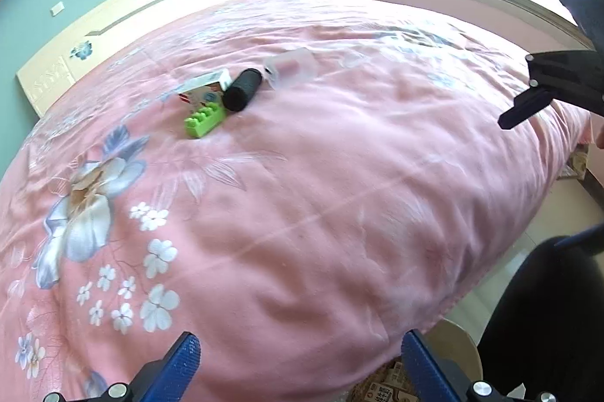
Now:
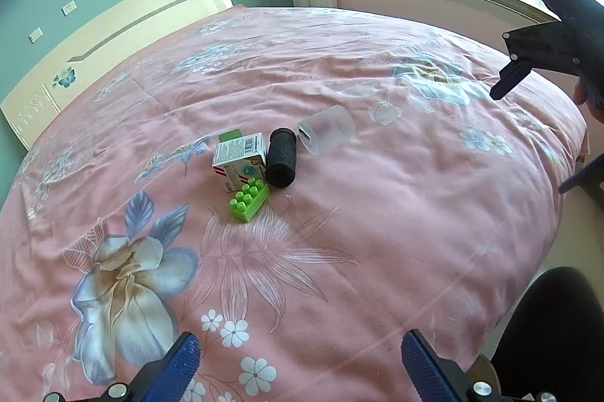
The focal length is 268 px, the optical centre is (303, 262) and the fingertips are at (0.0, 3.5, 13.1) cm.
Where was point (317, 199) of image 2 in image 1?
[264, 115]
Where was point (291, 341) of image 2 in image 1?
[201, 226]
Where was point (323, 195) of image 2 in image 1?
[270, 113]
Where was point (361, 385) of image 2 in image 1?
[263, 277]
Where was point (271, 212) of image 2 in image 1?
[222, 130]
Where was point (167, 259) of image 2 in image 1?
[124, 171]
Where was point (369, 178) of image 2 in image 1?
[320, 101]
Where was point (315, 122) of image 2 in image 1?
[279, 62]
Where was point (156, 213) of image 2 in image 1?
[129, 140]
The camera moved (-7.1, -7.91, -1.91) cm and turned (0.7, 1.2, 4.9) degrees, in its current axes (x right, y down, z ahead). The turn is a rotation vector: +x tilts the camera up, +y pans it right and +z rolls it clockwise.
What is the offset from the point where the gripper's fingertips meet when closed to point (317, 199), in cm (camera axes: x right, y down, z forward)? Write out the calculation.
Same point in image 1: (264, 115)
Lens distortion: too large to triangulate
Depth ≈ 26.1 cm
Right of the camera = (x - centre x) · depth / focal length = (317 - 303) · 26.1 / 268 = 1.4 cm
Down from the camera = (y - centre y) · depth / focal length = (199 - 262) · 26.1 / 268 = -6.1 cm
Offset = (right, down, depth) - fingertips = (1.4, -6.1, 26.1) - (0.0, 3.5, 13.1) = (1.4, -9.6, 13.0) cm
Would closing now pinch that exact spot? no
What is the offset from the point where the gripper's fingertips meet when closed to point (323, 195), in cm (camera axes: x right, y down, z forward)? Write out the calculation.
Same point in image 1: (270, 113)
Lens distortion: too large to triangulate
Depth ≈ 26.1 cm
Right of the camera ≈ 2.0 cm
Down from the camera ≈ -6.7 cm
Offset = (right, down, depth) - fingertips = (2.0, -6.7, 26.1) - (0.0, 3.5, 13.1) = (2.0, -10.2, 13.0) cm
Would closing now pinch that exact spot? no
